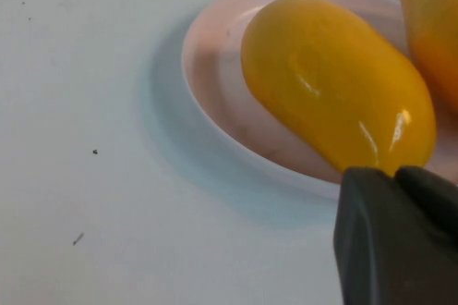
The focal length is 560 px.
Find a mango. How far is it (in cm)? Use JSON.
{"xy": [328, 76], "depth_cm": 24.4}
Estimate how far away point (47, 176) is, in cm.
28.0
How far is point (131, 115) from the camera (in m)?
0.309
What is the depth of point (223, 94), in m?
0.315
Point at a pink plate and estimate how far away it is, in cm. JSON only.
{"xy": [257, 136], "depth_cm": 29.1}
